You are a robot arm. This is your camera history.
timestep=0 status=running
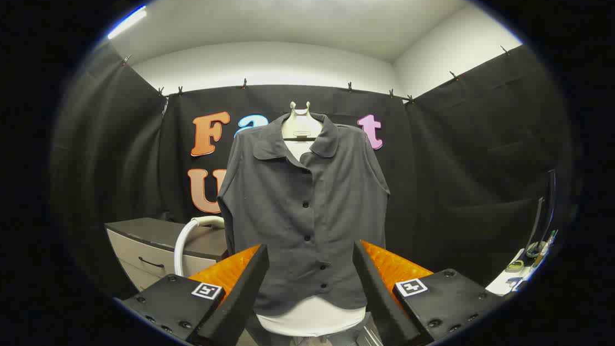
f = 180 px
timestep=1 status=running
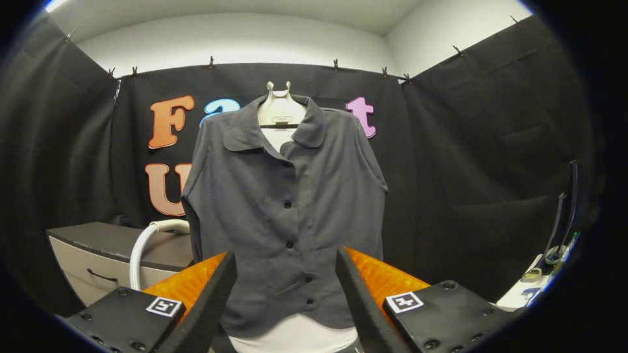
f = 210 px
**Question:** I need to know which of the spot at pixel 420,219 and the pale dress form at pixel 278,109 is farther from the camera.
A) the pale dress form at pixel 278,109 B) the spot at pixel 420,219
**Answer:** B)

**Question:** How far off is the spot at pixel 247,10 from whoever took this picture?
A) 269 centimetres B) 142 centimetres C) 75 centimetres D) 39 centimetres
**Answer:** B)

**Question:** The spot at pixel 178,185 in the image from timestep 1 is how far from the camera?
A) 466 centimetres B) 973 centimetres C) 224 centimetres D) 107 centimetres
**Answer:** D)

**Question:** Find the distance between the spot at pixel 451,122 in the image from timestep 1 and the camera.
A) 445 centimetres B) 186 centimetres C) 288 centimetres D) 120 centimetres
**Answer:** D)

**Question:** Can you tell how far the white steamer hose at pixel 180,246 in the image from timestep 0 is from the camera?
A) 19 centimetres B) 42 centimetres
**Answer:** B)

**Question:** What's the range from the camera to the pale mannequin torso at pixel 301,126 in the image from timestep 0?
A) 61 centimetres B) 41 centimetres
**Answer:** A)

